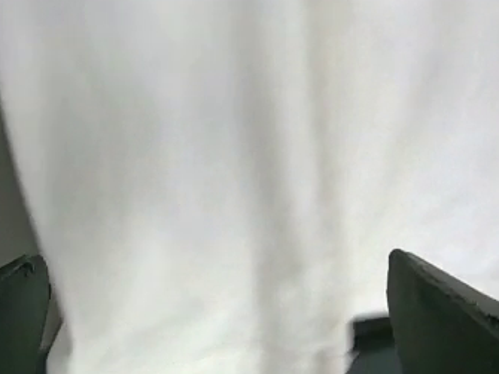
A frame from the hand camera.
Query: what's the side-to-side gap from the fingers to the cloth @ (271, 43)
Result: 0.020 metres right
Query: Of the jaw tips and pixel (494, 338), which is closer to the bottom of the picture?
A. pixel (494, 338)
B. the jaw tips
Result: A
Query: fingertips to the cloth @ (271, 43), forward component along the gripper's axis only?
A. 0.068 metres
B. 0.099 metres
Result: B
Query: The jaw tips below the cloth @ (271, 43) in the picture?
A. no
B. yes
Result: B
